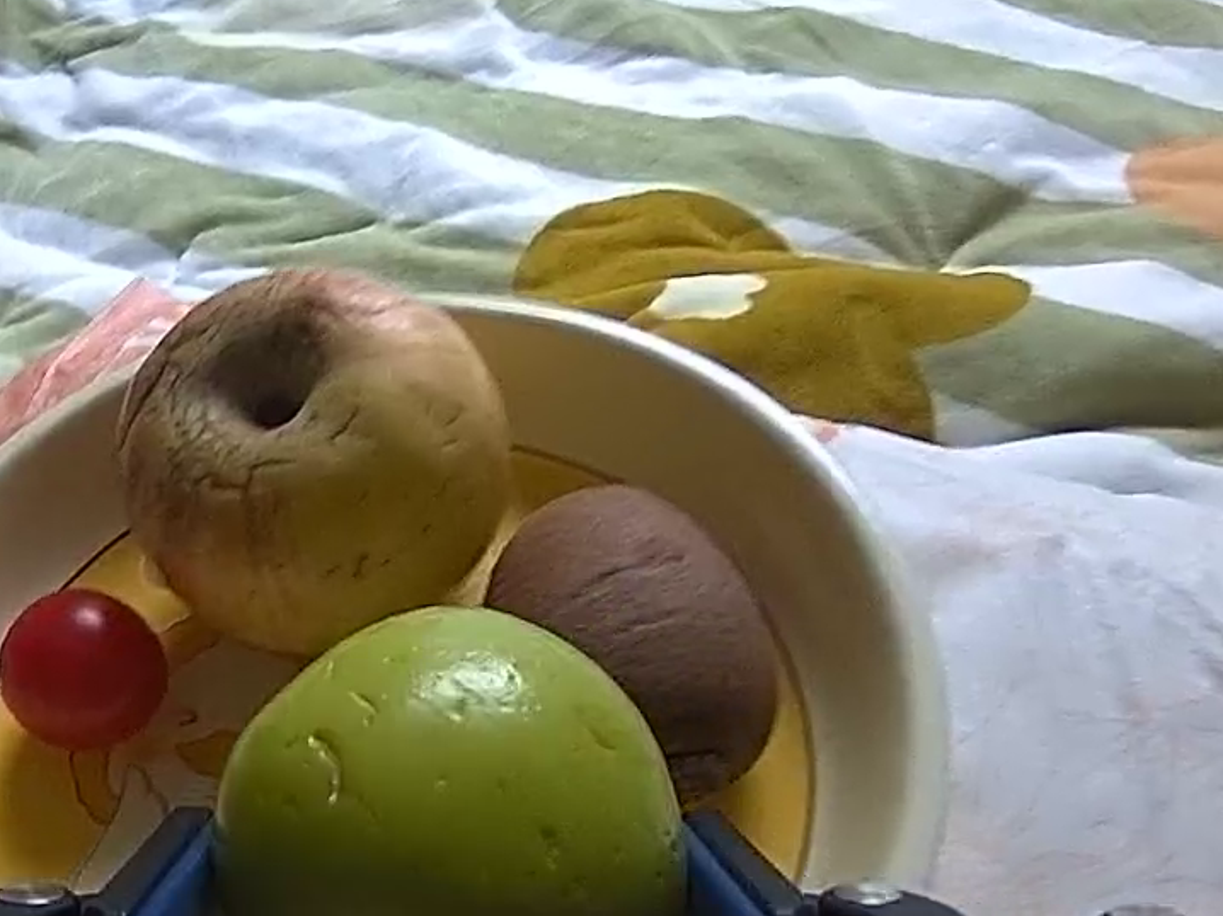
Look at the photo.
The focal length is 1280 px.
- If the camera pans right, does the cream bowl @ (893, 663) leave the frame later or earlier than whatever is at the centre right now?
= later
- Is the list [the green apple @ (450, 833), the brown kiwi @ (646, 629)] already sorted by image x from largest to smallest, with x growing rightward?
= no
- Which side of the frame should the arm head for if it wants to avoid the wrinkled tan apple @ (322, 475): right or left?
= right
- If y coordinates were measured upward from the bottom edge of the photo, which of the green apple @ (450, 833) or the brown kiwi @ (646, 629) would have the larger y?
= the brown kiwi
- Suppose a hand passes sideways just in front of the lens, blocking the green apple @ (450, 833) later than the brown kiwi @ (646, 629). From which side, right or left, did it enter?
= right
